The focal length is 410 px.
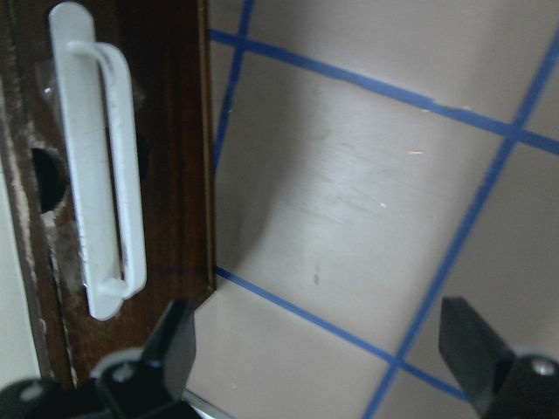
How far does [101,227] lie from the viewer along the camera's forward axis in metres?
0.272

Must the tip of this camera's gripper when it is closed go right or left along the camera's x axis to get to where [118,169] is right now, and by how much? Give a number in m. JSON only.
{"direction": "left", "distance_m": 0.112}

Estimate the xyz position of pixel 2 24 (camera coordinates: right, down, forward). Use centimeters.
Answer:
(-13.9, -9.0, 19.8)

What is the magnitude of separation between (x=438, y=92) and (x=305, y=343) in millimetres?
280

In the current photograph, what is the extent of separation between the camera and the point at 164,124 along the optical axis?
0.328m

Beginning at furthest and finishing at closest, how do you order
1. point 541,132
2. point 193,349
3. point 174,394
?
point 541,132 > point 193,349 > point 174,394

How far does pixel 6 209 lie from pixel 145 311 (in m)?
0.151

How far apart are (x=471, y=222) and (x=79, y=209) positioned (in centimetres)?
29.4

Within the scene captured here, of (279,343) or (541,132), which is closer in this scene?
(541,132)

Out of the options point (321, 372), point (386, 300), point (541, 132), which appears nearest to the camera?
point (541, 132)

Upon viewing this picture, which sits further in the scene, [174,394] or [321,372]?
[321,372]

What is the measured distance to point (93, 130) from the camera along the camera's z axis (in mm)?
254

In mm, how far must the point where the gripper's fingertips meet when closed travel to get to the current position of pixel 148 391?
81

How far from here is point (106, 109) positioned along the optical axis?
10.32 inches

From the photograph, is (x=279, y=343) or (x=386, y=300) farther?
(x=279, y=343)

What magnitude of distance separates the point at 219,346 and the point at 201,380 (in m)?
0.066

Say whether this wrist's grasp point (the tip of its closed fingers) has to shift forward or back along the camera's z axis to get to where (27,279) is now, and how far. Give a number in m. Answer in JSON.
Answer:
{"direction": "forward", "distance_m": 0.076}

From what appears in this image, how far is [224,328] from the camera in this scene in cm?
46.9

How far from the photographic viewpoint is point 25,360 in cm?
24.6

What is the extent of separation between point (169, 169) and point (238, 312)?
0.192 metres

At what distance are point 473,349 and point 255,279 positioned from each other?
1.084ft

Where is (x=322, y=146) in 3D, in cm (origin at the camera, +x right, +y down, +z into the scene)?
(3.2, -5.5, 36.4)

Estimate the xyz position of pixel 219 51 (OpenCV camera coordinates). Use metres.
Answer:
(-0.061, -0.143, 0.372)

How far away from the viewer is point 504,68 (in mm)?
298

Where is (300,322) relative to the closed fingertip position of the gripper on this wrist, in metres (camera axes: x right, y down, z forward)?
(0.004, 0.082, 0.270)

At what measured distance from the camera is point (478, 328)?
0.118 m

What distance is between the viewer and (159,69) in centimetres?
31.2
